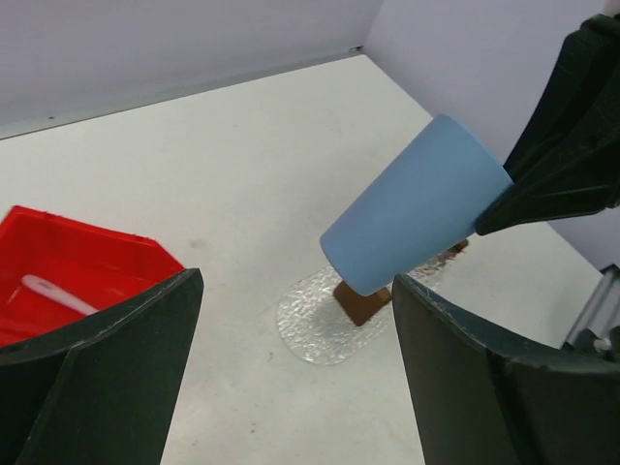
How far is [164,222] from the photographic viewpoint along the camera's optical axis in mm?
502

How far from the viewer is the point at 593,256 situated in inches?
29.83

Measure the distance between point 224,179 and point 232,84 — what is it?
0.24 meters

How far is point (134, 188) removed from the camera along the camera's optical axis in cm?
51.6

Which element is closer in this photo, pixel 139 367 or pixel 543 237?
pixel 139 367

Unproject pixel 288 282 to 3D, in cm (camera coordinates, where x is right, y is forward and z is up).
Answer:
(-2.6, 51.2, -6.1)

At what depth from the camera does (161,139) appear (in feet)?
1.89

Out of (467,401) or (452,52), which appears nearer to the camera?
(467,401)

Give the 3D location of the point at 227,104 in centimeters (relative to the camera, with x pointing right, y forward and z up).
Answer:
(-14.1, 66.4, 23.2)

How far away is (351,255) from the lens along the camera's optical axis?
27.3 cm

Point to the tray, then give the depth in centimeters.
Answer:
(310, 330), 48.3 centimeters

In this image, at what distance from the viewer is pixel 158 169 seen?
545mm

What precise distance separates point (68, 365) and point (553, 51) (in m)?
0.84

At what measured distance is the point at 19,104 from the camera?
20.38 inches

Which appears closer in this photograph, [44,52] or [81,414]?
[81,414]

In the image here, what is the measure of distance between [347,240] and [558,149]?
140 millimetres

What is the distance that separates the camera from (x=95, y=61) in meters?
0.54

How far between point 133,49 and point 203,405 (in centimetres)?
51.0

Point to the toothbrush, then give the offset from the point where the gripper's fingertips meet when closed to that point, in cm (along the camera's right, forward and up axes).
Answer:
[53,292], offset (-25.3, 23.2, -3.9)
